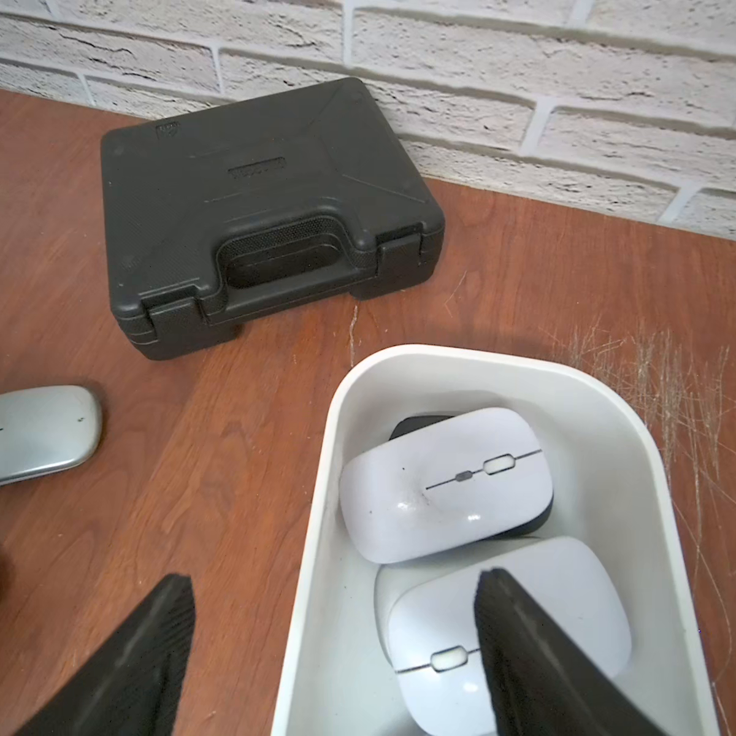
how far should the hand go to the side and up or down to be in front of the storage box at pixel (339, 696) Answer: 0.0 inches right / 5.9 inches down
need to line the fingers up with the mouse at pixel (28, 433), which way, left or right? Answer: Left
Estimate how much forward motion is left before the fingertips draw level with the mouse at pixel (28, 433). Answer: 6.1 inches
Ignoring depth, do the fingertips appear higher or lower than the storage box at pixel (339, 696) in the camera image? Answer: Higher
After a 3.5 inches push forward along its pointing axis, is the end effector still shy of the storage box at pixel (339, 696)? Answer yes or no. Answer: No
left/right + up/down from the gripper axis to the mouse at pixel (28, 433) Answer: 7.9 inches left / 2.7 inches down
